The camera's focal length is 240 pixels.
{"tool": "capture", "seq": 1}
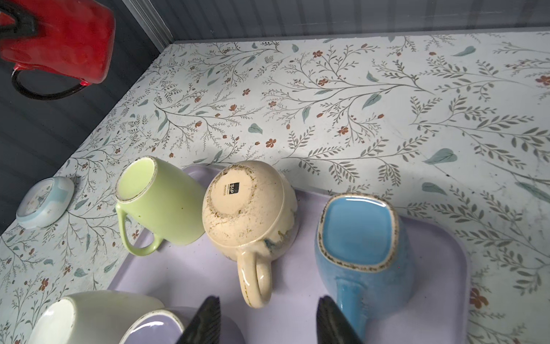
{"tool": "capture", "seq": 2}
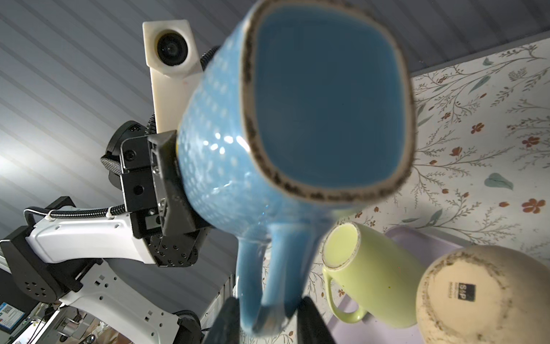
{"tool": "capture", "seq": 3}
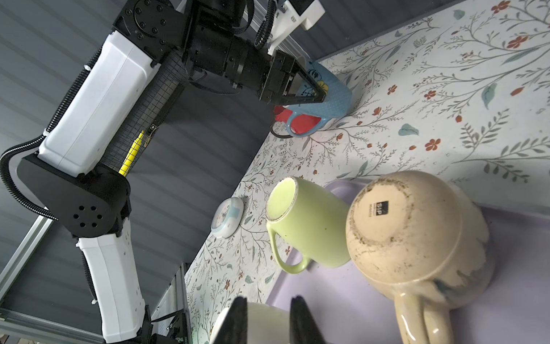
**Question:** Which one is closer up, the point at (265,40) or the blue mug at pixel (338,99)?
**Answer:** The point at (265,40).

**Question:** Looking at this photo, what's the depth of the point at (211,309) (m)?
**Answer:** 0.496 m.

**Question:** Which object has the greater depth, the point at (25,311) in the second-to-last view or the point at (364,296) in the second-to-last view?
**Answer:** The point at (25,311) in the second-to-last view.

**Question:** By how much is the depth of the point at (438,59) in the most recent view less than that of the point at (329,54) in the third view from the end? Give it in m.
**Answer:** 0.080 m.

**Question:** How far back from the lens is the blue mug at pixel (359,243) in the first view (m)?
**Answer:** 0.158 m.

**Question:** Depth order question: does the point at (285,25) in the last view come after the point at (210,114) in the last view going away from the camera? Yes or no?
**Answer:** No.

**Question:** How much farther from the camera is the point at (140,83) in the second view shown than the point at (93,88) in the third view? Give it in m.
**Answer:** 0.378 m.

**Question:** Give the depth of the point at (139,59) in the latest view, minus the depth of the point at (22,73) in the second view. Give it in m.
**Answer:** -0.321 m.

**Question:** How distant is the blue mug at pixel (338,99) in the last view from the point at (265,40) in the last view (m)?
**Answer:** 0.162 m.

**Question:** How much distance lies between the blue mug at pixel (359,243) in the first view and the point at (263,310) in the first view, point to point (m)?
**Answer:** 0.150 m.

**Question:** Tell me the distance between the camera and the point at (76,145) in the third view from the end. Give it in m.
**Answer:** 0.639 m.

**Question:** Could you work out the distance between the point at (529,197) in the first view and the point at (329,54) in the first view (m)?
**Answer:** 0.327 m.

